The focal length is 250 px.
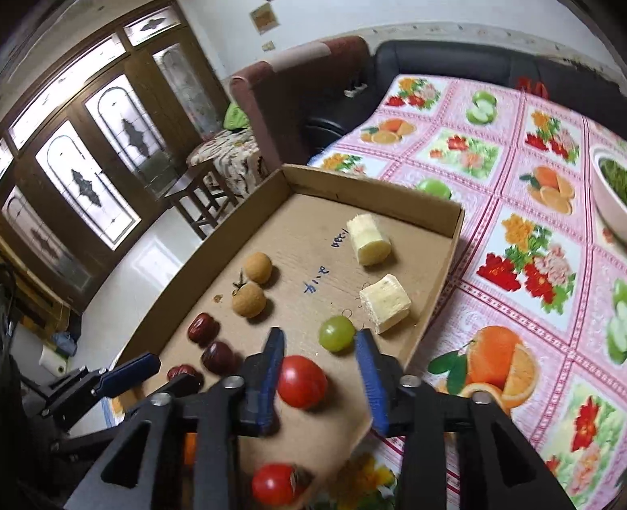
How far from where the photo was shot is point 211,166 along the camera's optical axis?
161.7 cm

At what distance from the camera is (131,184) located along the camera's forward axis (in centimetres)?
216.4

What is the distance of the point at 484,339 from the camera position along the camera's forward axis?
0.137 metres

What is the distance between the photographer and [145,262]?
208.3 cm

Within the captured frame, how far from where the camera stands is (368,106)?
1.151 meters

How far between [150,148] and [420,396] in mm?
3091

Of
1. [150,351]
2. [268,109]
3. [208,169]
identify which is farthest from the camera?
[208,169]

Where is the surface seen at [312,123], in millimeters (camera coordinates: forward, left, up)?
(1177, 8, 692)

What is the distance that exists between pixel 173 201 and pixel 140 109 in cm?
153.8

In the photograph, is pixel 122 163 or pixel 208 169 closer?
pixel 208 169

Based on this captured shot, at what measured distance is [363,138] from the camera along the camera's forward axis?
34.0 centimetres

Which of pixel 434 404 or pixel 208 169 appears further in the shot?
pixel 208 169

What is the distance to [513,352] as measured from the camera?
121mm

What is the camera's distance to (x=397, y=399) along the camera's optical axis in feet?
0.220

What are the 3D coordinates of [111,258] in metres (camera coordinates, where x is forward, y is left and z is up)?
(2.219, 2.394, 0.003)

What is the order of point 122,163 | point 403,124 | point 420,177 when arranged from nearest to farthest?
point 420,177
point 403,124
point 122,163

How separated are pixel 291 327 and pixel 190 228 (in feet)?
7.301

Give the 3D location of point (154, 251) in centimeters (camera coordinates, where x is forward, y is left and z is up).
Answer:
(212.2, 158.2, 5.8)

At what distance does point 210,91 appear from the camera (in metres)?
2.408

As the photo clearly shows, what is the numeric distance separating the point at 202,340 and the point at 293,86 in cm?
129.2

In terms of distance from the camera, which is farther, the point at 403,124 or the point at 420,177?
the point at 403,124

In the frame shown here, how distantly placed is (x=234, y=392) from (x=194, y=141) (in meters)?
3.219

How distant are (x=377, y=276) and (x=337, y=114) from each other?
119.3cm
